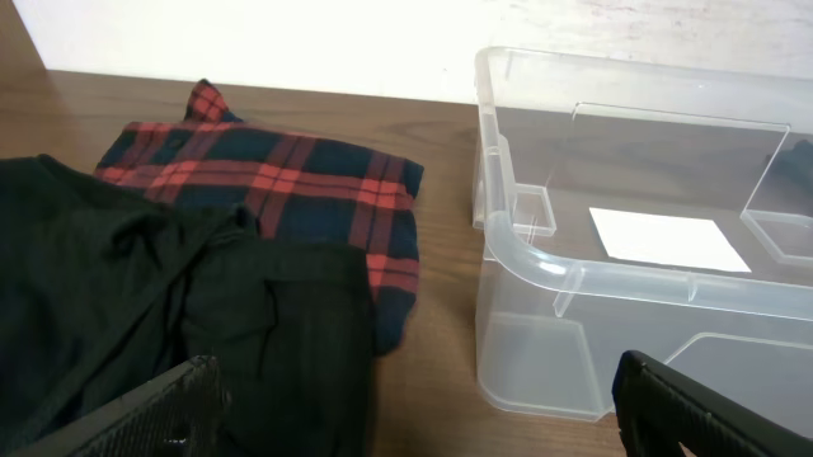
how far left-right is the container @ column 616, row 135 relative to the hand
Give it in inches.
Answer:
right: 7
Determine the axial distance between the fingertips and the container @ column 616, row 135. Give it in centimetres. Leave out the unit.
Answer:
31
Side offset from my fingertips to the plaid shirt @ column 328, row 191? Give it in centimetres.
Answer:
left: 6
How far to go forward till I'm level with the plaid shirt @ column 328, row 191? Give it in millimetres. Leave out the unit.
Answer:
230
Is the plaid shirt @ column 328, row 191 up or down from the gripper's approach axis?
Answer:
down
